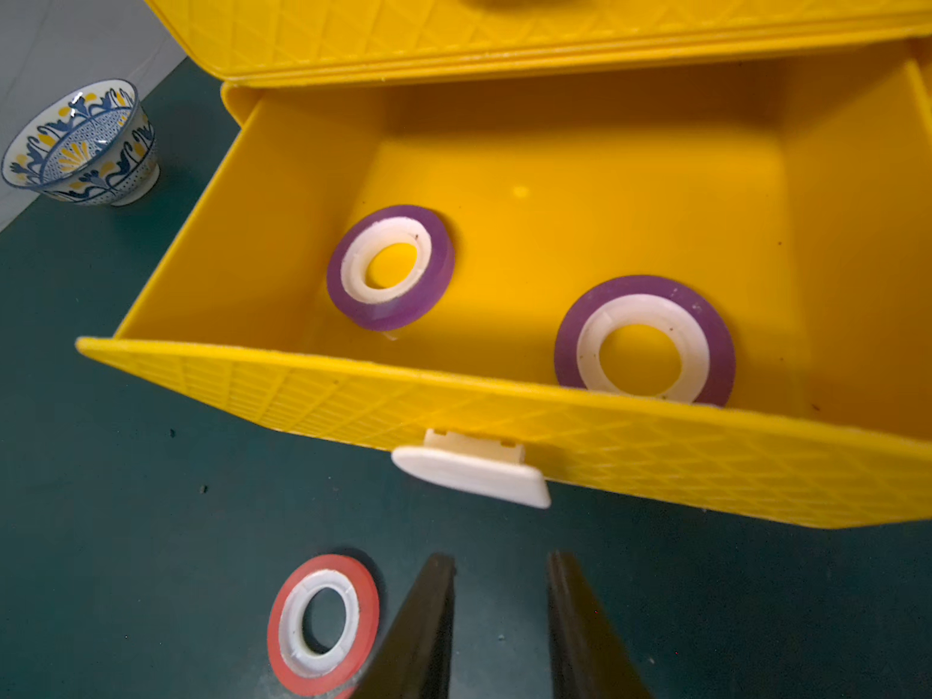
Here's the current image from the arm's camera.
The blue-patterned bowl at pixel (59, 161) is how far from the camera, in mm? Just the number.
362

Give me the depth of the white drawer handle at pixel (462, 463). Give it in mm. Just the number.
89

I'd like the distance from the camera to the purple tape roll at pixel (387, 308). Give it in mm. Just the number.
152

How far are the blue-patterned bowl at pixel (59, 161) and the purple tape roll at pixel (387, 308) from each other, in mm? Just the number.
431

